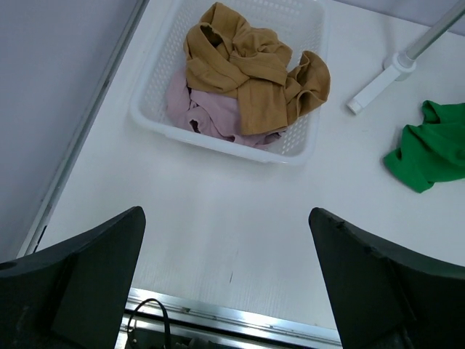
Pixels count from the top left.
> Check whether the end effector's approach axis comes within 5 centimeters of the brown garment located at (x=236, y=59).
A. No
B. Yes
A
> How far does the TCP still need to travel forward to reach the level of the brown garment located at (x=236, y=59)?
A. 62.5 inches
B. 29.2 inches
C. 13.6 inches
C
